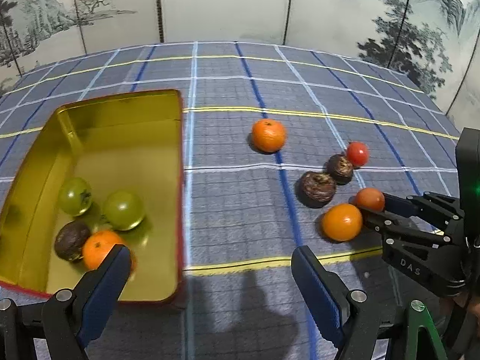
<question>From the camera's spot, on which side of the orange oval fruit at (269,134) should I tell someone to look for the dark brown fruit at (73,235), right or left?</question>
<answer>Left</answer>
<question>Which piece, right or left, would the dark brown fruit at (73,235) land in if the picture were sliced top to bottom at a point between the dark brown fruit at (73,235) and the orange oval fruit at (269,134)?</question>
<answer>Left</answer>
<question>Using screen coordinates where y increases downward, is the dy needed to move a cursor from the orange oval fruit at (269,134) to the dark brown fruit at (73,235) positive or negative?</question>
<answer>Positive</answer>
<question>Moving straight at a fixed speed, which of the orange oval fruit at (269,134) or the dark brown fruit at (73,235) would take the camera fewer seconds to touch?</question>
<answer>The dark brown fruit</answer>
